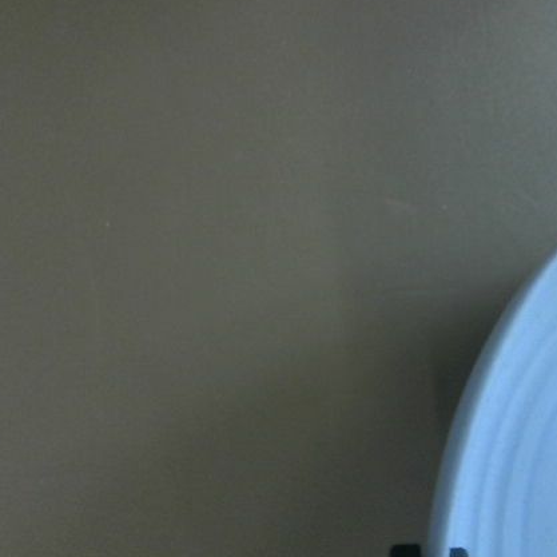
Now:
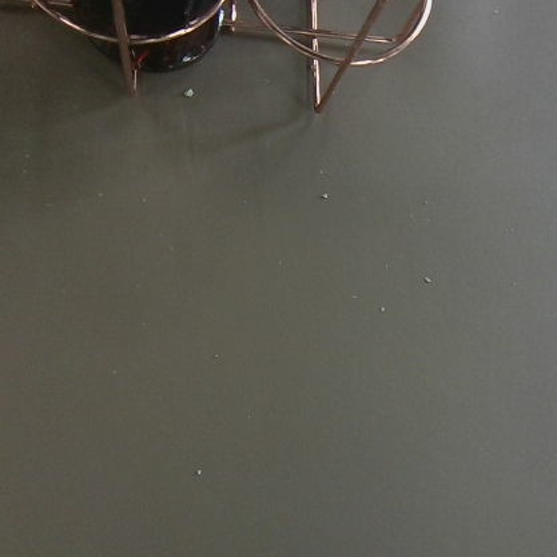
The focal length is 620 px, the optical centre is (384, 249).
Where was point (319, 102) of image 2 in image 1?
out of view
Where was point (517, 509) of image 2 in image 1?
out of view
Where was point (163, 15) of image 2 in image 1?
out of view
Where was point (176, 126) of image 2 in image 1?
out of view
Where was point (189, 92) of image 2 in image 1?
out of view
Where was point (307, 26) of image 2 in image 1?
out of view
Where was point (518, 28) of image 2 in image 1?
out of view
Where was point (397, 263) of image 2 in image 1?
out of view
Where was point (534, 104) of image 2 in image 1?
out of view
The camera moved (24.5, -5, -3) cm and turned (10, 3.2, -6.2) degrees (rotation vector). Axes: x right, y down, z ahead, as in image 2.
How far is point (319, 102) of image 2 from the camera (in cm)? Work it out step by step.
Match in image 1: out of view, so can't triangulate
Depth ~ 31.5 cm
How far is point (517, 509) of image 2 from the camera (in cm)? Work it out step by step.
Match in image 1: out of view, so can't triangulate
Depth ~ 32.4 cm
